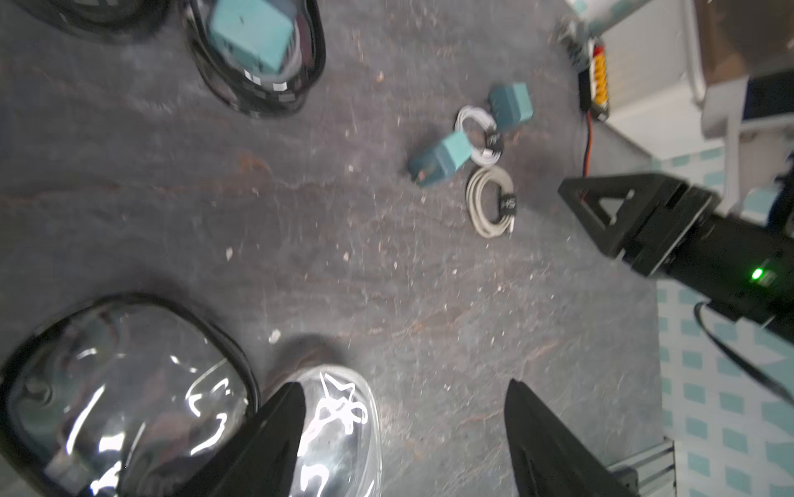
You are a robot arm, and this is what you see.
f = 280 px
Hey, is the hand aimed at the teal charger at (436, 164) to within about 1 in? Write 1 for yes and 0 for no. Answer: 0
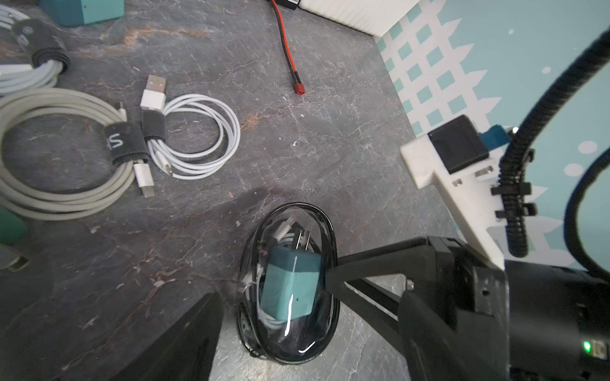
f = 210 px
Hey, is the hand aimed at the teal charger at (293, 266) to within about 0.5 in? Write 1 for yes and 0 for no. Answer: 0
